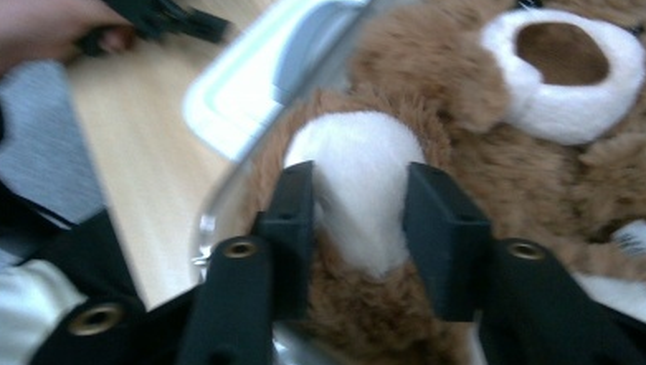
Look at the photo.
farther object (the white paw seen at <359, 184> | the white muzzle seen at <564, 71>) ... white muzzle
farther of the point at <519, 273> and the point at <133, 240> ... point at <133, 240>
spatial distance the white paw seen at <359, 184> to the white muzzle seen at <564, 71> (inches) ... 3.8
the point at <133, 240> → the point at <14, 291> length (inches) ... 4.2
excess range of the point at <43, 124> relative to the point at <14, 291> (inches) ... 34.1
